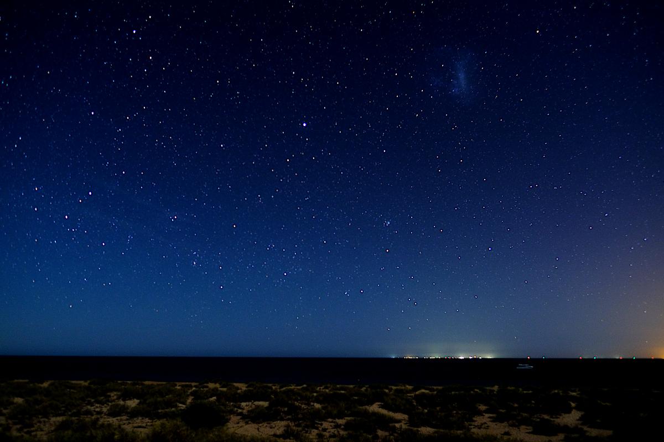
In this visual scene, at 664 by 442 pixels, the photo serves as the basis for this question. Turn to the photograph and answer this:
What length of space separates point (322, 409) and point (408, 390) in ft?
30.2

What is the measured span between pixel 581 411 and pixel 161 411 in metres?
18.4

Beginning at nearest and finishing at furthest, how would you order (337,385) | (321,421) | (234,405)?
(321,421), (234,405), (337,385)

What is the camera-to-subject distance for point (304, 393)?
773 inches

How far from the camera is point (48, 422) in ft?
39.6

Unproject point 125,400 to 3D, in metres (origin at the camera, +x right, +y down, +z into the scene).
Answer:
(-10.17, 8.88, 16.91)

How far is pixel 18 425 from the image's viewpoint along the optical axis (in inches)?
454

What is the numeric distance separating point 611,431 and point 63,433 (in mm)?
17845

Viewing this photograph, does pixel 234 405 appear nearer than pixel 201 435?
No

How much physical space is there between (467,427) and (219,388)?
16.0 m

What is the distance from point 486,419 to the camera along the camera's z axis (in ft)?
45.9

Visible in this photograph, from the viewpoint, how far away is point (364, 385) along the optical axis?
81.8ft

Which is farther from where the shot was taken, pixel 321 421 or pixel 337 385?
pixel 337 385

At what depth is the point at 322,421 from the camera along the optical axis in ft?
43.5

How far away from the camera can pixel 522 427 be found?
42.3 ft

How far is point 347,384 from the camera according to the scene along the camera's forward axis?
28.7 m

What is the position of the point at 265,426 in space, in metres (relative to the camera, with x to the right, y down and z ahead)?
(-2.42, 7.47, 12.42)

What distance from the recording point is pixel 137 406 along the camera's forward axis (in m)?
14.5

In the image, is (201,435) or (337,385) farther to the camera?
(337,385)

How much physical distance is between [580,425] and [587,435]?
5.51 feet

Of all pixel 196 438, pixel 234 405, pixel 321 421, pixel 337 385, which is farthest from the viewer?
pixel 337 385

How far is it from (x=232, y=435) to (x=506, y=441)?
845 centimetres

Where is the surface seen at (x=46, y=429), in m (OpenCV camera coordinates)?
(-9.31, 6.81, 11.17)
